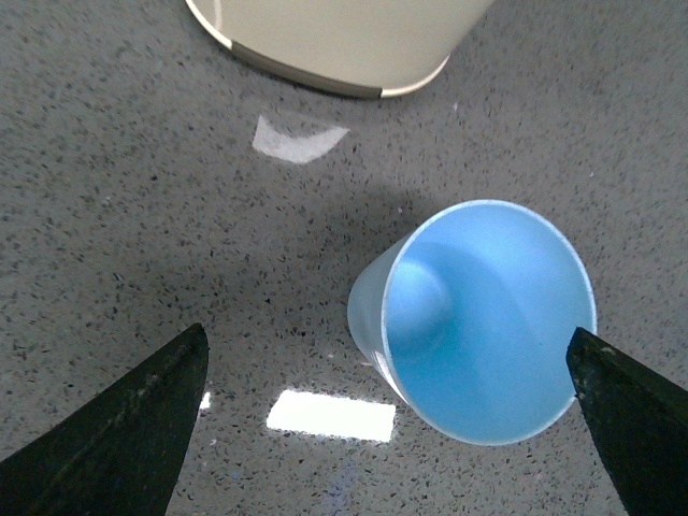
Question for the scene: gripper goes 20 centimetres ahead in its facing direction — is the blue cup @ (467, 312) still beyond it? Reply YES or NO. NO.
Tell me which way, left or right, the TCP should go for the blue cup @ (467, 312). right
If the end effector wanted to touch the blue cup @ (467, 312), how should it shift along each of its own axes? 4.9 centimetres to the right, 5.6 centimetres down and 8.8 centimetres forward.
